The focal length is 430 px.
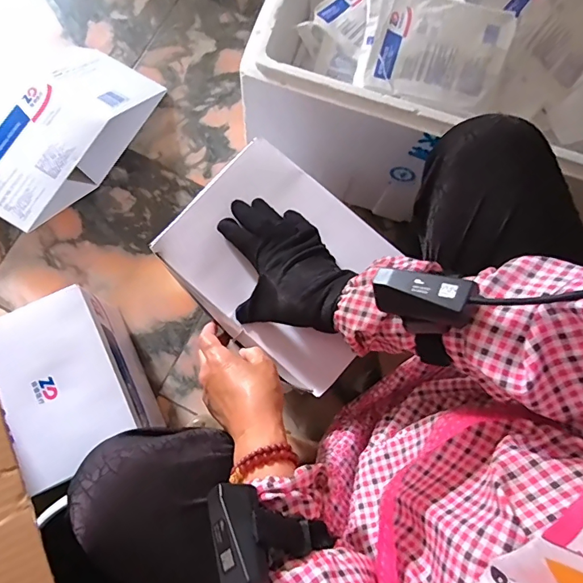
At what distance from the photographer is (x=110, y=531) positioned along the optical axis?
32.9 centimetres

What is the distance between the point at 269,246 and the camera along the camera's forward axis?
0.458 metres

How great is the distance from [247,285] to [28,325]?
1.196 ft

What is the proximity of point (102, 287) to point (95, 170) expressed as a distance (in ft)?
0.777

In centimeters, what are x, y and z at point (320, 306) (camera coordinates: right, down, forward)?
(2.6, 1.4, 40.4)

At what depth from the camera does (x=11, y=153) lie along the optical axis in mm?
761

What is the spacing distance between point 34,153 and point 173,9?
45.5 cm

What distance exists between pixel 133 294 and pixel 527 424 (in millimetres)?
696

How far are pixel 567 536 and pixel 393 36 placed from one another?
0.595 metres

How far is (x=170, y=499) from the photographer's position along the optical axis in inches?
13.60

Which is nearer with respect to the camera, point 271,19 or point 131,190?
point 271,19

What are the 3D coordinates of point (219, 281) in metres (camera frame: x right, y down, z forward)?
(-0.084, -0.011, 0.499)

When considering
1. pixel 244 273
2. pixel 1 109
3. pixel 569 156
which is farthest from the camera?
pixel 1 109

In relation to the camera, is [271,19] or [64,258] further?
[64,258]

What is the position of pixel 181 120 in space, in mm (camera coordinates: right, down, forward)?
(-230, -352, 901)

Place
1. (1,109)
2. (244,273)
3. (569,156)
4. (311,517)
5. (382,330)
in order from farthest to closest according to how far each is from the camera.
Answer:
(1,109), (569,156), (244,273), (382,330), (311,517)

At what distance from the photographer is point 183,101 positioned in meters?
0.911

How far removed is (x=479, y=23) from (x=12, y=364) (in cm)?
77.9

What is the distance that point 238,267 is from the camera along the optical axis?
50.4cm

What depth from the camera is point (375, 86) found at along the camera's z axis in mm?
601

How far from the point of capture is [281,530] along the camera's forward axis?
0.996 feet

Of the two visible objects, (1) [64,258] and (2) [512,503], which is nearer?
(2) [512,503]

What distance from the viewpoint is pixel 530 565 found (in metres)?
0.230
